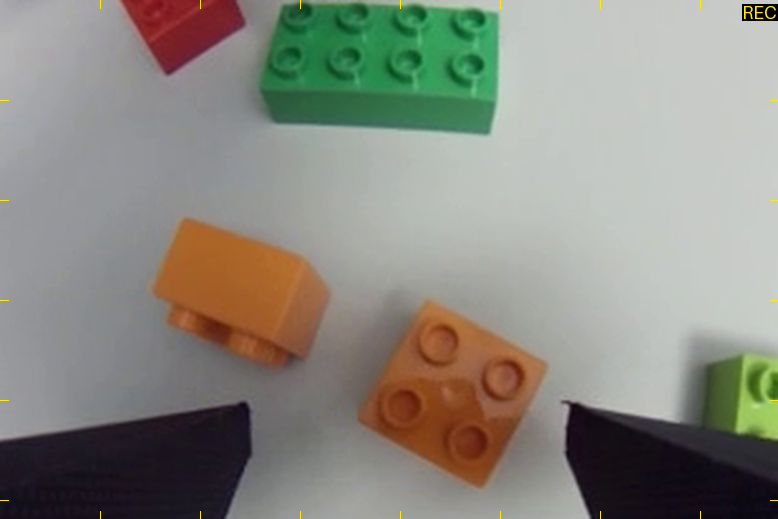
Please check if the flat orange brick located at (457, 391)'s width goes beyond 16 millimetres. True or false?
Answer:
True
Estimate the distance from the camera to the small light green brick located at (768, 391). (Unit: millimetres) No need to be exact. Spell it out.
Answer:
One hundred twenty millimetres
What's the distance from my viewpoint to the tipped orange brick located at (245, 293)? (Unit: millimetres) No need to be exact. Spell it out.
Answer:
One hundred sixteen millimetres
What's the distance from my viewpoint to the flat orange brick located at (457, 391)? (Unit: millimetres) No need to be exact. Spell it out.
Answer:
One hundred twenty-two millimetres
